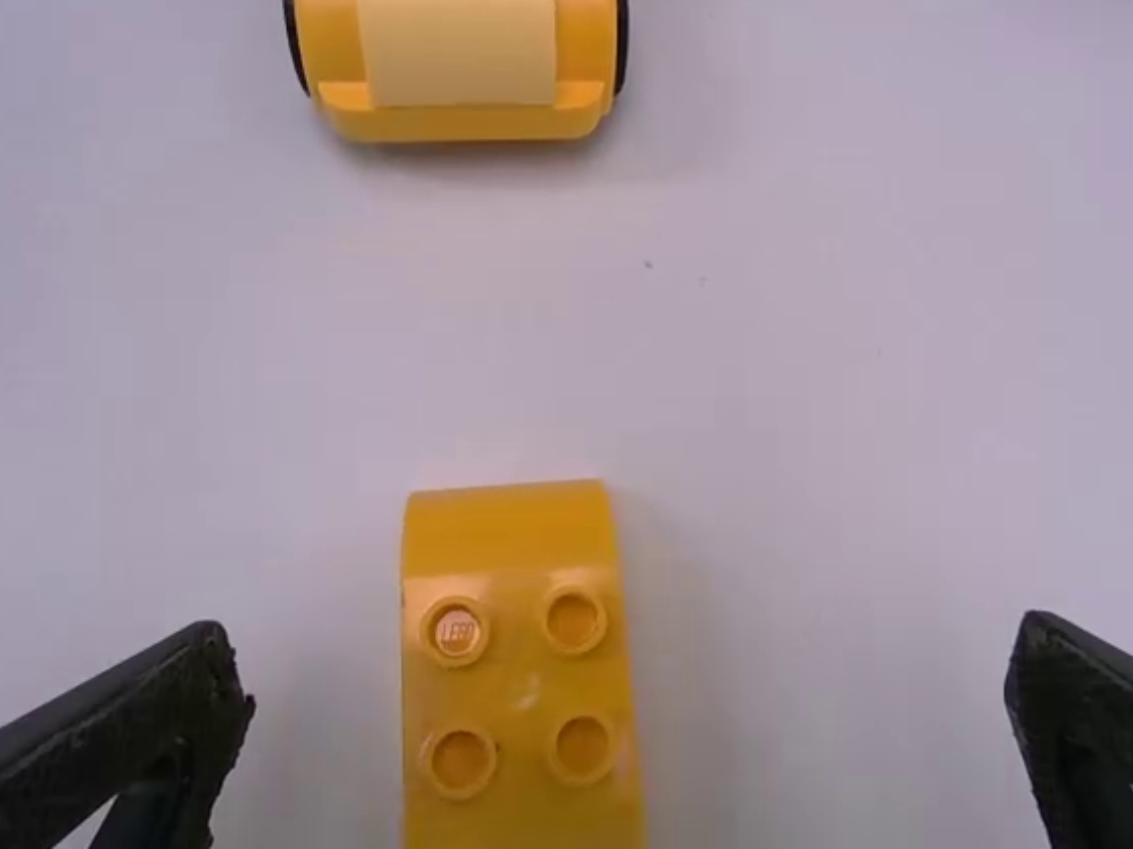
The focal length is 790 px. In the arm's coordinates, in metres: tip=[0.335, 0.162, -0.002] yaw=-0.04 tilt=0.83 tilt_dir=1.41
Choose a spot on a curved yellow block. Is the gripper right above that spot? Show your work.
Curved yellow block: pixel (513, 670)
Going straight down, the gripper lands at: (612, 666)
Gap right in the image ≈ -0.014 m
Gap up in the image ≈ -0.001 m
Image right, in the arm's axes = (cos(yaw), sin(yaw)) = (cos(-0.04), sin(-0.04)) = (0.999, -0.040)
Image up, in the arm's axes = (-sin(yaw), cos(yaw)) = (0.040, 0.999)
Move = gap right · image right + gap up · image up = -0.014 · (0.999, -0.040) + (-0.001) · (0.040, 0.999) = (-0.014, 0.000) m
Goal = tip + move = (0.335, 0.162) + (-0.014, 0.000) = (0.321, 0.162) m
Distance to move = √((-0.014)² + 0.000²) = 0.014 m
Lined up (within 0.02 m)? 0.014 < 0.02, so yes
